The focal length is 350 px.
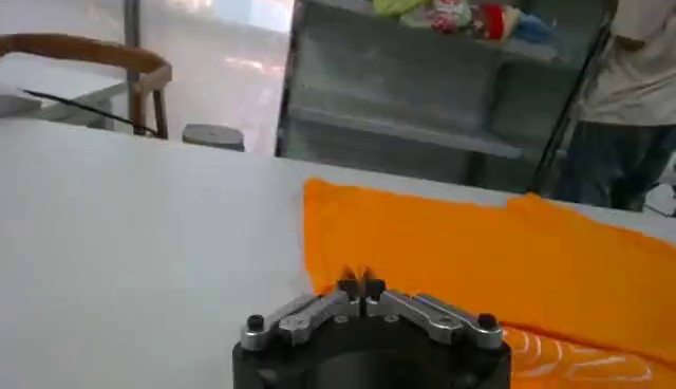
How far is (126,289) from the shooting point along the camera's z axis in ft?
0.771

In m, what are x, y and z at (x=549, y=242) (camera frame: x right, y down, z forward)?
(0.270, 0.056, 0.444)

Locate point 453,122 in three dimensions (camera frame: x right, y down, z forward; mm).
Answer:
(519, -348, 1577)

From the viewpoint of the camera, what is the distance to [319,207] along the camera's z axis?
398mm

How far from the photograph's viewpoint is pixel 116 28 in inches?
60.36

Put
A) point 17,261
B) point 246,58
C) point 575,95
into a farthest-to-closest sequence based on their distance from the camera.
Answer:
point 246,58, point 575,95, point 17,261

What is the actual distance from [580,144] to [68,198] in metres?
1.451

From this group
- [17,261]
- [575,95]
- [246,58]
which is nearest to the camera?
[17,261]

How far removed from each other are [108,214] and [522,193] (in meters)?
1.392

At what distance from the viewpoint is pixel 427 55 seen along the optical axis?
4.902 feet

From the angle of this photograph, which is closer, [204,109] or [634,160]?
[634,160]

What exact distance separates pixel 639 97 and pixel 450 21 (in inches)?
25.53

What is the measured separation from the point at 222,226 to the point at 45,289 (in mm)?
136

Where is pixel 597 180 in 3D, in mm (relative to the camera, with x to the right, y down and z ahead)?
(904, -65, 1210)

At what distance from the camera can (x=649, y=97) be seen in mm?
1093

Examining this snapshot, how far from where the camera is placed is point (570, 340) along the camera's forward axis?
284 millimetres

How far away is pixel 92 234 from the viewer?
278 mm

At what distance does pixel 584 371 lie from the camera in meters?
0.240

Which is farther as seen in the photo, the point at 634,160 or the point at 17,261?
the point at 634,160

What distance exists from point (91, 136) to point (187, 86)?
4.422 feet

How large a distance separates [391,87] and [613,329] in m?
1.375

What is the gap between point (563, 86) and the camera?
4.501 feet

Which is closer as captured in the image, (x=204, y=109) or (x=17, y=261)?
(x=17, y=261)
